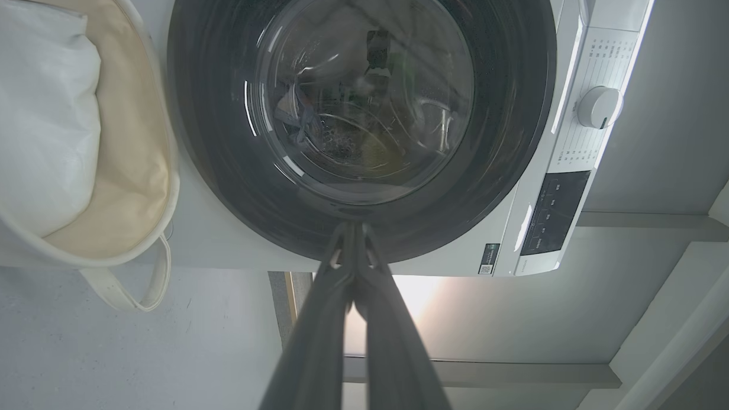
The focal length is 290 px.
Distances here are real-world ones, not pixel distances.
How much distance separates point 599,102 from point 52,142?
29.12 inches

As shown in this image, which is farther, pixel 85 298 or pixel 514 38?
pixel 85 298

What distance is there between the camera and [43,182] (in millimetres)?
335

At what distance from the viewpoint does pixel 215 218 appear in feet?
1.70

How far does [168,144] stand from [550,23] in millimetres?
522

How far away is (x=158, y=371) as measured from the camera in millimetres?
703

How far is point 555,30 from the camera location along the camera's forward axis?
330mm

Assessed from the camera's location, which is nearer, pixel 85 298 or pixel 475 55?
pixel 475 55

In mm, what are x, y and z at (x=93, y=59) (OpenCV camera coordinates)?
(-360, -193, 363)

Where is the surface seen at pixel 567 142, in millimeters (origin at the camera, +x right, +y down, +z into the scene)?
(308, -96, 443)

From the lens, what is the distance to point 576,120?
43.0 cm

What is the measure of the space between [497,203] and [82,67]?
58.7cm

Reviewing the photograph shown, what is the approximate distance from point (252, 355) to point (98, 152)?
117.1cm

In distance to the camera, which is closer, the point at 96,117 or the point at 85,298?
the point at 96,117

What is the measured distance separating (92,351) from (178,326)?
0.867 feet

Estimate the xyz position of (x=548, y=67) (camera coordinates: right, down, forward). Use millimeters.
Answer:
(218, -163, 342)

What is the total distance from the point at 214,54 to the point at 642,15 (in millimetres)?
558

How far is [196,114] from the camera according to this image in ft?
1.25

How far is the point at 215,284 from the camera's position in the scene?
96.3 cm

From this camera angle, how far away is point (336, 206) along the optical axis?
463 millimetres

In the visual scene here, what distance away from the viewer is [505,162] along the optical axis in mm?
402
